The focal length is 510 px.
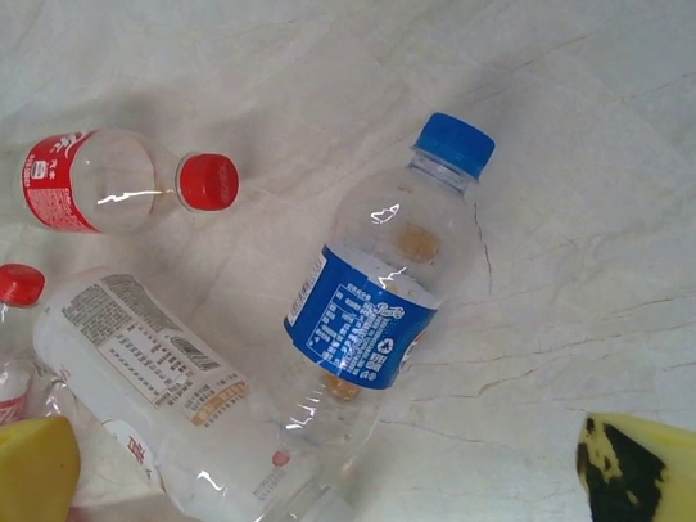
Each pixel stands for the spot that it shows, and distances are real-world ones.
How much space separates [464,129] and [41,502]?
0.19 meters

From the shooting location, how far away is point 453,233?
23.5 centimetres

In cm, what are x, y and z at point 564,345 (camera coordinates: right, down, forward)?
(9.4, 3.7, 22.5)

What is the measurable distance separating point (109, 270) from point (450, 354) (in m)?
0.20

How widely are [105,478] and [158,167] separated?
216 millimetres

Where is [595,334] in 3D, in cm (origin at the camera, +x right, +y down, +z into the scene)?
(10.5, 3.1, 22.1)

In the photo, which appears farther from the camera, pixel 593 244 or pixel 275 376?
pixel 275 376

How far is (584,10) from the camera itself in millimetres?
224

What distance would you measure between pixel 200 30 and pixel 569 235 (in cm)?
24.7

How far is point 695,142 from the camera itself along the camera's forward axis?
20.8cm

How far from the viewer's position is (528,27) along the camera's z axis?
23.3 centimetres

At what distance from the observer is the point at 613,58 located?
0.22 metres

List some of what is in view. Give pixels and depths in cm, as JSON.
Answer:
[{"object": "blue bottle", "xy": [382, 288], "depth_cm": 20.1}, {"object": "white-label bottle", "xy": [156, 365], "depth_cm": 24.8}]

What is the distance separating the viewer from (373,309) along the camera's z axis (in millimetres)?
201

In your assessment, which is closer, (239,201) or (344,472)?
(344,472)

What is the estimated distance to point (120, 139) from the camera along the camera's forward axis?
277mm

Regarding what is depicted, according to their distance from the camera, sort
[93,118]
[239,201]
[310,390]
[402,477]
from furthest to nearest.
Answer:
[93,118] → [239,201] → [310,390] → [402,477]

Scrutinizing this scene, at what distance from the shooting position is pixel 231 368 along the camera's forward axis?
0.27 metres
